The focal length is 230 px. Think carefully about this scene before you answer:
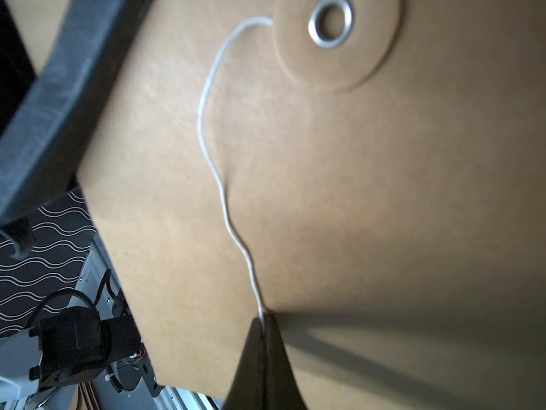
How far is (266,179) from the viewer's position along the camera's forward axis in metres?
0.066

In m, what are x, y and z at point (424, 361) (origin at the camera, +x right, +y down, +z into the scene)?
(0.051, 0.049, 0.080)

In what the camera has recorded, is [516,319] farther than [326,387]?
No

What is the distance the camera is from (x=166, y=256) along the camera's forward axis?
0.089 meters

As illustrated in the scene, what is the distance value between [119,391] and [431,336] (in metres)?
0.551

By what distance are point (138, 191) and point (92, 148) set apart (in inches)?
0.76

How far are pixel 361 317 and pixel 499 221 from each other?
0.150ft

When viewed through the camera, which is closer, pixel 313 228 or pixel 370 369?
pixel 313 228

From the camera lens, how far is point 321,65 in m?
0.050

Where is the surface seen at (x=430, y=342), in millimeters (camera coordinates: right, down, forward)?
(50, 41, 76)

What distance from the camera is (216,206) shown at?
0.074 meters

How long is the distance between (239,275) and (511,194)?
3.00 inches

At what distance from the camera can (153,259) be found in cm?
9.2

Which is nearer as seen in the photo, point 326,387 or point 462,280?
point 462,280

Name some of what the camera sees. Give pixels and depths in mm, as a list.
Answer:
- eyelet (330,22): 47 mm

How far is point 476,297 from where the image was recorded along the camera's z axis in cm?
6.4

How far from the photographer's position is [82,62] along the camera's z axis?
54 mm

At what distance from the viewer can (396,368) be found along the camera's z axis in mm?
85
